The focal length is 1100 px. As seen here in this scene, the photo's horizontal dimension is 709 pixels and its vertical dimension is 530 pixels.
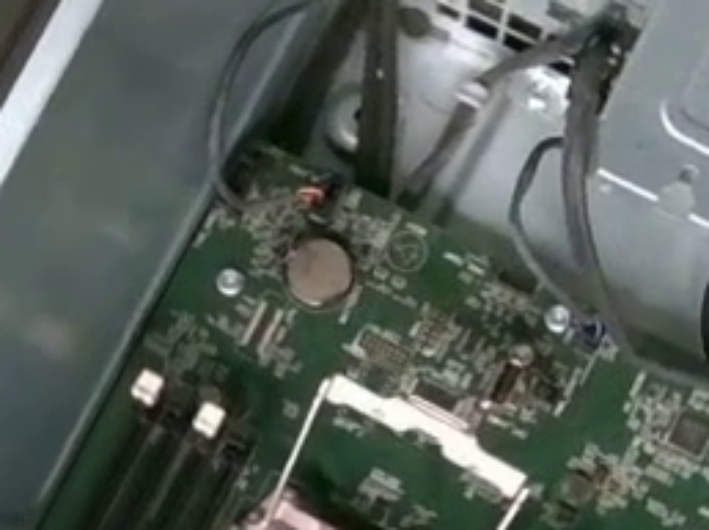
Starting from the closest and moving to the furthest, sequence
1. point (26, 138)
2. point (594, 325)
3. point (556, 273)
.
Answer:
1. point (26, 138)
2. point (594, 325)
3. point (556, 273)

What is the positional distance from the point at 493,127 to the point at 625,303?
0.233ft

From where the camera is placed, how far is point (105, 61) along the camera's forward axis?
236 mm

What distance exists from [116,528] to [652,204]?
0.18m

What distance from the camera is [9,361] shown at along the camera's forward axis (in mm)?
257

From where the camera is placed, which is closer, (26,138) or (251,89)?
(26,138)

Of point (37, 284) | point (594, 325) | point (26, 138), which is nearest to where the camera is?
point (26, 138)

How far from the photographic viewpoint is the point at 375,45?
0.36 m

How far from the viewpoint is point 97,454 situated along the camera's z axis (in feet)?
1.08

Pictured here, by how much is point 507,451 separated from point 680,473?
0.05 meters

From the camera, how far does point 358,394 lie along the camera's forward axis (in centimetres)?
33.0

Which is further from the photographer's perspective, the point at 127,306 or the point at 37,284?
the point at 127,306

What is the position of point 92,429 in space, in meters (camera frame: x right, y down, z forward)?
(-0.080, 0.051, 0.332)

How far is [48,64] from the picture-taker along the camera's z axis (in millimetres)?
196

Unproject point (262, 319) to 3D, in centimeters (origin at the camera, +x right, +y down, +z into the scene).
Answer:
(-2.8, 1.7, 33.6)

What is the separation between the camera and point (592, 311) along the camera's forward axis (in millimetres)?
329

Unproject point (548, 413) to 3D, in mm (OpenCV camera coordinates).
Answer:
(59, 45, 327)

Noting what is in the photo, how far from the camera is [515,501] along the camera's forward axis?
0.32 metres

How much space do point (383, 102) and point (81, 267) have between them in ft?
0.40

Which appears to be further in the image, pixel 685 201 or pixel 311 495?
pixel 311 495

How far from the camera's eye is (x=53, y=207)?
24.3 cm

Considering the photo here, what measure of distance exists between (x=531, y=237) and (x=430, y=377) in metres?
0.06

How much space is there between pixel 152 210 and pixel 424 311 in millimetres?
87
